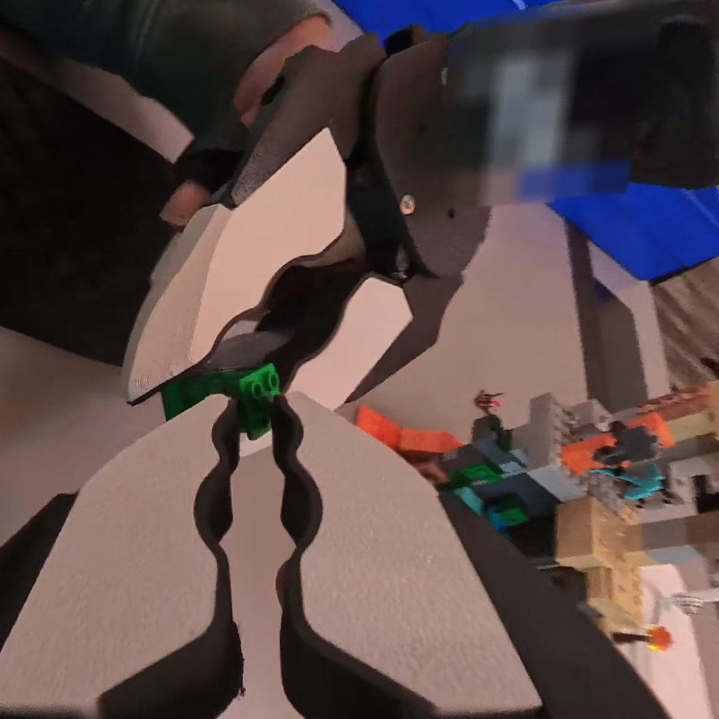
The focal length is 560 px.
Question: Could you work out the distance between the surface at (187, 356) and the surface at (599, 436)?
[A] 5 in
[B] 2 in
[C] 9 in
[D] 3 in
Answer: [C]

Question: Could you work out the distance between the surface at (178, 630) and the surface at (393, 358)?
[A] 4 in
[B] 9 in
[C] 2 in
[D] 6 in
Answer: [D]

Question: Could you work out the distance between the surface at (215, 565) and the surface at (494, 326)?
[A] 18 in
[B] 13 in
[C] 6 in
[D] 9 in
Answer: [A]

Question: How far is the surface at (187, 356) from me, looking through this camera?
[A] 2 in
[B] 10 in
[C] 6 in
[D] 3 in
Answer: [C]

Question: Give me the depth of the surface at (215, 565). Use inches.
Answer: 3 in

